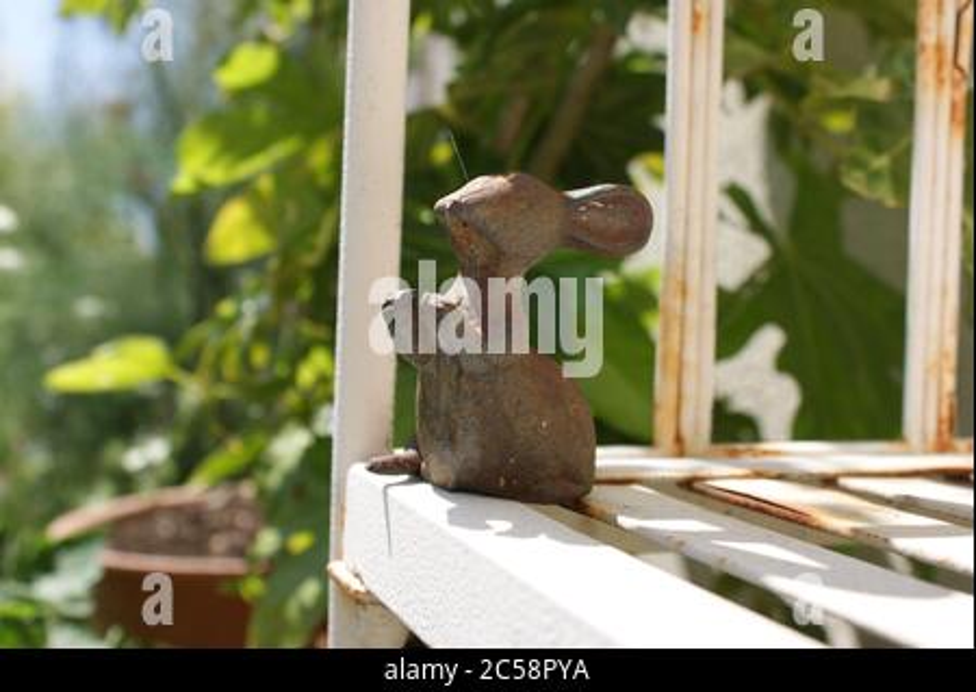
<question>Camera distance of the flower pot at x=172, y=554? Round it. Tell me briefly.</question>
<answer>The flower pot at x=172, y=554 lies at roughly 2.3 m from the camera.</answer>
